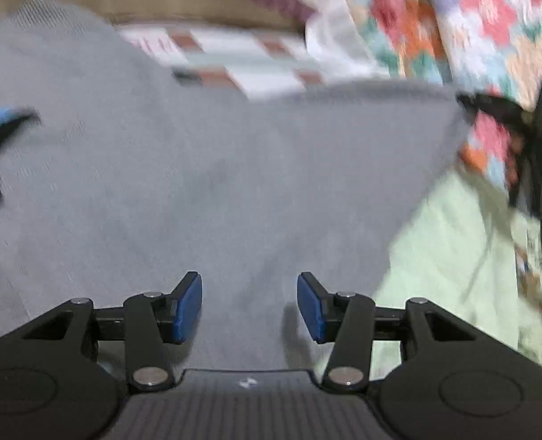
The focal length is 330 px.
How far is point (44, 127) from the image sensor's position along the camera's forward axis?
0.243m

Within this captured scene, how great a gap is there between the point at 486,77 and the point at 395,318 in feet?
2.468

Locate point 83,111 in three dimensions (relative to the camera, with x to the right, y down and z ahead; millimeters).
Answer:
(-179, -104, 275)

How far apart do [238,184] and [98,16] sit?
1.220ft

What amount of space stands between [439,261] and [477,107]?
0.689 ft

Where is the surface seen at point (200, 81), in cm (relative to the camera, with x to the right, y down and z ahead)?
(-9.1, -18.3, 40.9)

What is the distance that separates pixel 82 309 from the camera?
8.2 cm

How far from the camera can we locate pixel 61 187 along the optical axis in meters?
0.219

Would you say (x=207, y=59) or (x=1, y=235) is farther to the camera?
(x=207, y=59)

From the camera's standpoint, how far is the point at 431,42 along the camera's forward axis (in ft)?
2.209

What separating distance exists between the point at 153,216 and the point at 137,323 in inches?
6.60

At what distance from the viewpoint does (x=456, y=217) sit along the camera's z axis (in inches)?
15.06

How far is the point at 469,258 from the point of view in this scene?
347 millimetres

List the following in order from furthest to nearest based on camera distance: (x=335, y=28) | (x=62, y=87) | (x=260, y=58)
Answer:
(x=335, y=28), (x=260, y=58), (x=62, y=87)

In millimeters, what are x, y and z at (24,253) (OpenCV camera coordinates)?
(-163, 24, 179)

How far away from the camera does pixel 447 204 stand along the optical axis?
0.395 meters

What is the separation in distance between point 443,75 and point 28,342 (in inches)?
33.51

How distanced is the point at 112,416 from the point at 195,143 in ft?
0.905

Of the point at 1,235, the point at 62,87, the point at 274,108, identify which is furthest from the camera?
the point at 274,108

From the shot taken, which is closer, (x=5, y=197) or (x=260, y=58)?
(x=5, y=197)

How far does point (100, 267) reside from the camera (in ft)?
0.650

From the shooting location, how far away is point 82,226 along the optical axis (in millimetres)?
209

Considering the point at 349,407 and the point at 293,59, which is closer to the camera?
the point at 349,407
